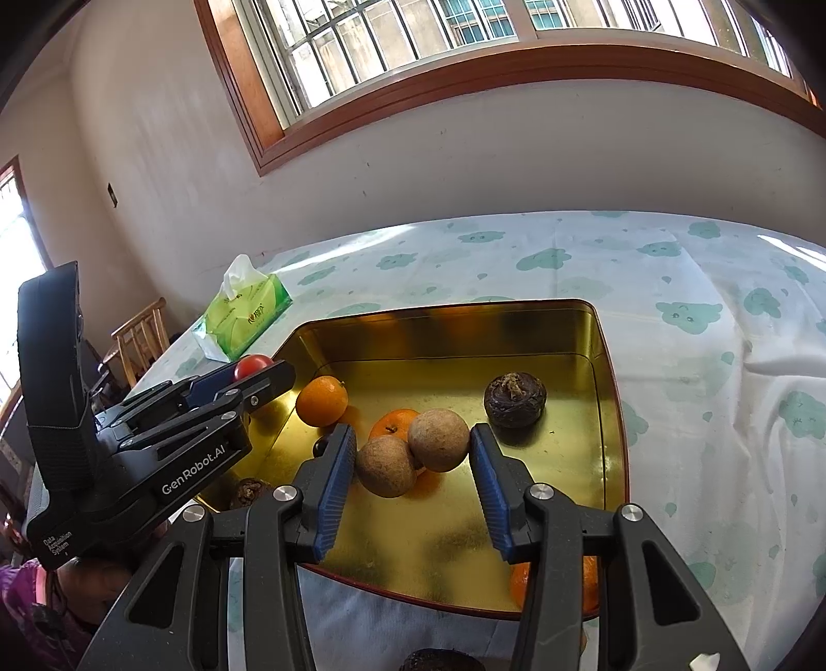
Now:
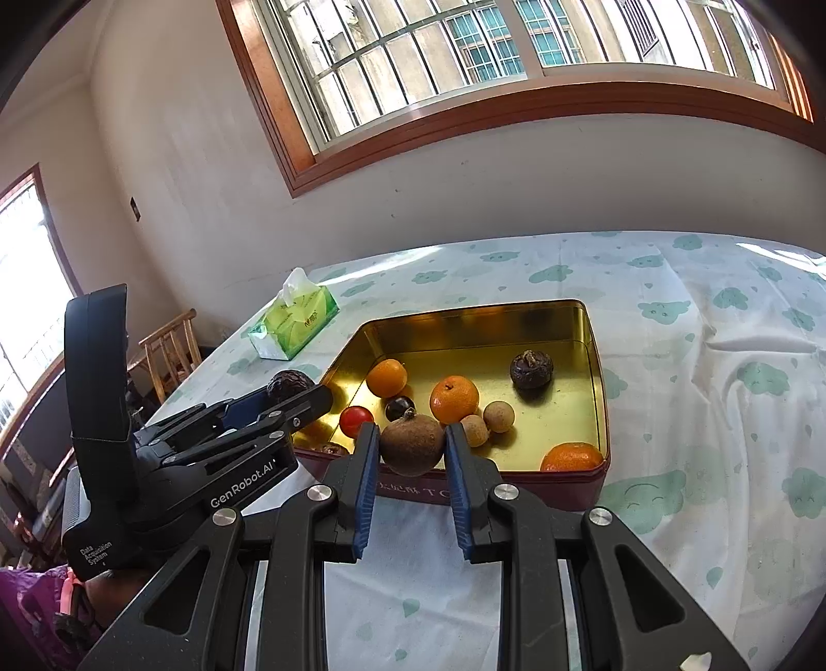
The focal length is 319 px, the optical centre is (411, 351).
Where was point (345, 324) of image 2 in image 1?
[293, 320]
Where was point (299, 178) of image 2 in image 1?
[266, 154]
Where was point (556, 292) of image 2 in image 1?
[550, 284]
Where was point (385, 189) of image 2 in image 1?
[355, 163]
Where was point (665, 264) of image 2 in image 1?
[684, 253]
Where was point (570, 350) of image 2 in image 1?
[571, 367]
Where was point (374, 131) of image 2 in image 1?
[346, 100]
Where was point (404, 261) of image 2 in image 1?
[372, 243]
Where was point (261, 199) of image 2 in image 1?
[228, 180]
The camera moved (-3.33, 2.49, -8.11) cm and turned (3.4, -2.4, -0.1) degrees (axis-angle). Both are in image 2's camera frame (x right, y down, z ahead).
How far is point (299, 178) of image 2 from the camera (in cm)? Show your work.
Same point in image 1: (266, 154)
Lens distortion: too large to triangulate
Estimated depth ≈ 81.0 cm
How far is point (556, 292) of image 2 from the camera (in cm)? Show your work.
Same point in image 1: (550, 284)
Lens distortion: too large to triangulate
Estimated depth ≈ 36.5 cm
